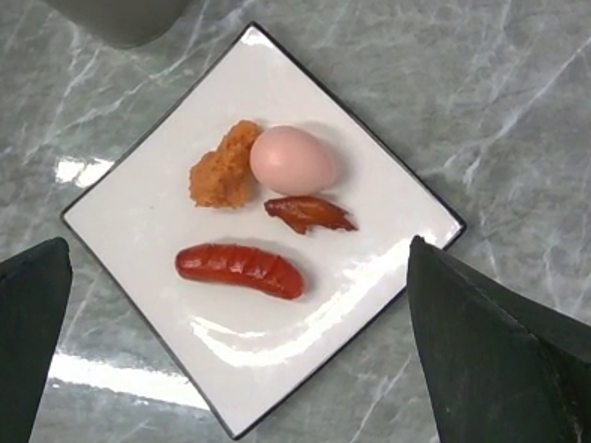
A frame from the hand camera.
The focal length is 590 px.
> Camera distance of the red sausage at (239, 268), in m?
0.409 meters
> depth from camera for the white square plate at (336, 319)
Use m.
0.414 meters
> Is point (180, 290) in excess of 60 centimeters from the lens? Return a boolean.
false
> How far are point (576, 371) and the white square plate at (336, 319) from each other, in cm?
34.3 centimeters
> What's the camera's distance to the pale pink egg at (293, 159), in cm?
39.3 centimeters
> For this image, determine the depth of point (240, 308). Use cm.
42.7 centimeters
